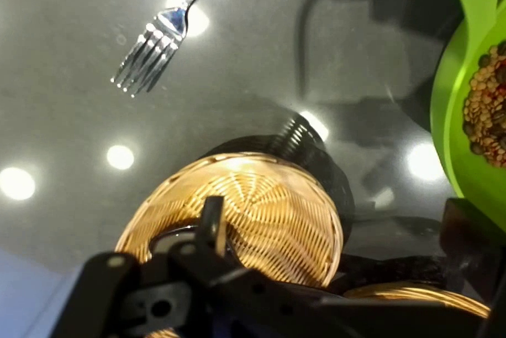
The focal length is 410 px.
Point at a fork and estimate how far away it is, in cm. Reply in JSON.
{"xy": [158, 43], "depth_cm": 29.8}
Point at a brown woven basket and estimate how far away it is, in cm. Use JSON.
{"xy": [284, 228], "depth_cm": 36.0}
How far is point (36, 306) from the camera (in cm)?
44.5
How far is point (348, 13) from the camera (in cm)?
28.2
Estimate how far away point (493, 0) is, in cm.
19.3
